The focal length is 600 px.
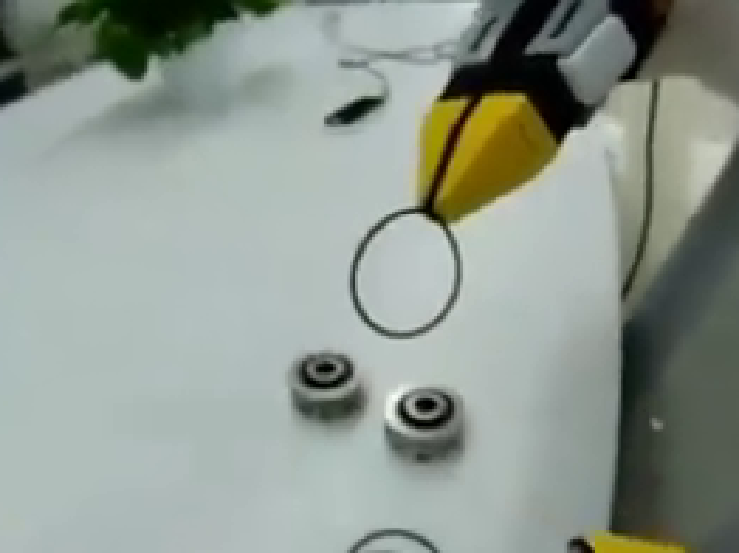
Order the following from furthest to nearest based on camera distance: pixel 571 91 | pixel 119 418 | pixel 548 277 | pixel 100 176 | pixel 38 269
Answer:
pixel 100 176, pixel 38 269, pixel 548 277, pixel 119 418, pixel 571 91

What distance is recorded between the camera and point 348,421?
1.048 ft

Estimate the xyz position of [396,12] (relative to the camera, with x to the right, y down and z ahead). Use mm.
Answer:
(101, -753, 1618)

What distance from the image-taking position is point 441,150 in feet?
0.684

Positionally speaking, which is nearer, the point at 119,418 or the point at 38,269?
the point at 119,418

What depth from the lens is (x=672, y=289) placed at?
0.363 m

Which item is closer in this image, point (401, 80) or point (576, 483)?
point (576, 483)

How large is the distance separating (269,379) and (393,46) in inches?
39.08

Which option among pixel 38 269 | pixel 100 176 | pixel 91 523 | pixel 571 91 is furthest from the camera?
pixel 100 176

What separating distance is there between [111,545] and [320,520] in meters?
0.101

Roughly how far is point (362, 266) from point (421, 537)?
237 millimetres

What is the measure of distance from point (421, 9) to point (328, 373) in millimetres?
1596

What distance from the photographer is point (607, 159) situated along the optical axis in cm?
61.8

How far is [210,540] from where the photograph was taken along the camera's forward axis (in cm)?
25.3

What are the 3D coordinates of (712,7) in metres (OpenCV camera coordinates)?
(0.162, -0.118, 0.221)

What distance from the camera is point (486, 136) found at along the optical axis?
19.2 cm

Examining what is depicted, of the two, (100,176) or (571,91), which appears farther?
(100,176)

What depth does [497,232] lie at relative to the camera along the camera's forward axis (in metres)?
0.491

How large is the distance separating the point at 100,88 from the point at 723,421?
3.985 feet

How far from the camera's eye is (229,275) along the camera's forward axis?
0.453 metres

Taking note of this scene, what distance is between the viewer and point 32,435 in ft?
1.003

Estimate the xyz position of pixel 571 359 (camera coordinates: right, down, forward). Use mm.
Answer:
(125, 50, 354)

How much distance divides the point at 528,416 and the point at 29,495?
273 mm
